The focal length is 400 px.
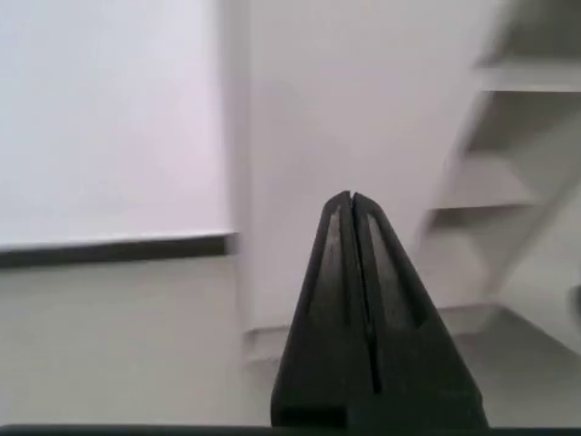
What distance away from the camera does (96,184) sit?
22.61 inches

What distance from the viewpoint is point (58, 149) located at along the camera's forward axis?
538mm

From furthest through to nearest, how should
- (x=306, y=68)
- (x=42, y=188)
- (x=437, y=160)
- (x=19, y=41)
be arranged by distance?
1. (x=42, y=188)
2. (x=19, y=41)
3. (x=437, y=160)
4. (x=306, y=68)

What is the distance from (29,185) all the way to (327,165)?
444 millimetres

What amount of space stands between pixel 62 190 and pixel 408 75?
49.6 cm

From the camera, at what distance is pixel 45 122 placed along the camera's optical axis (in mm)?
516

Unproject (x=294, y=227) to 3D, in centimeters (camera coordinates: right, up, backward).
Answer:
(0.4, -0.9, -38.2)

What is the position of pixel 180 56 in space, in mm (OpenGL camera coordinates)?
(-133, 196, -490)

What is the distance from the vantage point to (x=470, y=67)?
0.309 meters

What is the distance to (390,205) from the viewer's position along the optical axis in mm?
385

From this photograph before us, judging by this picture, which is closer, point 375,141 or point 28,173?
point 375,141

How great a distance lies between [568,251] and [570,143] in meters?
0.131

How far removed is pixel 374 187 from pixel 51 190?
0.458 m

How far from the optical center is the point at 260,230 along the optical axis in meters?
0.377

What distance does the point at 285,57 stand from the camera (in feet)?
0.911

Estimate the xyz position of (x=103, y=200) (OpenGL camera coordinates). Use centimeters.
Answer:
(-27.1, 2.5, -59.2)

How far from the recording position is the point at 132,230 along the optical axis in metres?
0.633

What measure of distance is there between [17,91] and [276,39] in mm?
384

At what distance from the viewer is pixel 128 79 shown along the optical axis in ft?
1.640

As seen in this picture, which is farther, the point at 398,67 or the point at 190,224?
the point at 190,224

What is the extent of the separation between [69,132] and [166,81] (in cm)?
14.4

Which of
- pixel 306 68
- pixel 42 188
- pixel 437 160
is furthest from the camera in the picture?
pixel 42 188
